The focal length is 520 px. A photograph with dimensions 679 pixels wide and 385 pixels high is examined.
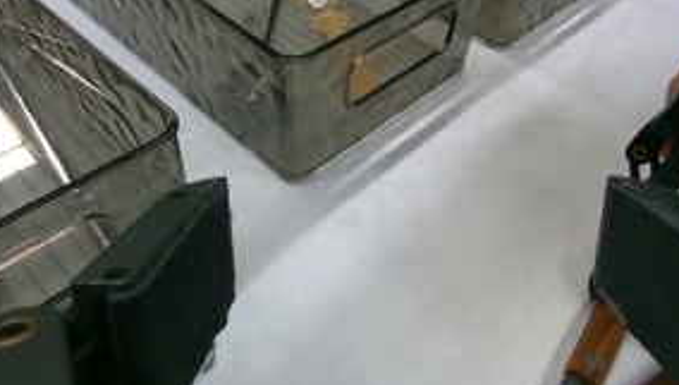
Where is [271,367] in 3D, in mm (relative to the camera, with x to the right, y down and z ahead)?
(-26, 67, 204)

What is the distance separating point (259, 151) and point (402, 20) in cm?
9.7

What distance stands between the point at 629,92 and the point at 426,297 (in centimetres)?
21.3

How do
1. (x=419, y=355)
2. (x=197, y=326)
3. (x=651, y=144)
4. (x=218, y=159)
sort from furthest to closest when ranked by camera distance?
(x=218, y=159) > (x=419, y=355) > (x=651, y=144) > (x=197, y=326)

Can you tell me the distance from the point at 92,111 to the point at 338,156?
121 millimetres

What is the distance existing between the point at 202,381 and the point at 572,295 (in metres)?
0.160

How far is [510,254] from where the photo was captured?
24.0 centimetres

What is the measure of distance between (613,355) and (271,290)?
0.141 meters

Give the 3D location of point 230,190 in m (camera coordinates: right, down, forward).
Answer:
(-0.053, -0.001, 0.260)

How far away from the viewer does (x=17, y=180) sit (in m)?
0.255

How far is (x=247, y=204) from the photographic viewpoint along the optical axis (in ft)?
0.835

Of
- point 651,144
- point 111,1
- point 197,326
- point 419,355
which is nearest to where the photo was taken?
point 197,326

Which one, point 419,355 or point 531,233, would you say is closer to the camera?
point 419,355

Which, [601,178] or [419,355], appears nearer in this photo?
[419,355]

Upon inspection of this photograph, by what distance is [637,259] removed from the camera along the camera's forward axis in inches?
3.32

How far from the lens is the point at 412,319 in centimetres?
21.8

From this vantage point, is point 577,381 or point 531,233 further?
point 531,233

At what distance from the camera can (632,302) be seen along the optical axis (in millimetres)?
87

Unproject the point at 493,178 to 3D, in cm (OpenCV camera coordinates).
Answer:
(8.2, -0.8, 27.1)

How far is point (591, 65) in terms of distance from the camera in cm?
33.9

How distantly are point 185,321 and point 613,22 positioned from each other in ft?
1.324

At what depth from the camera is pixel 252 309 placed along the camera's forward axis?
0.720ft

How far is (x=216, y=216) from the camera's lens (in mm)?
90
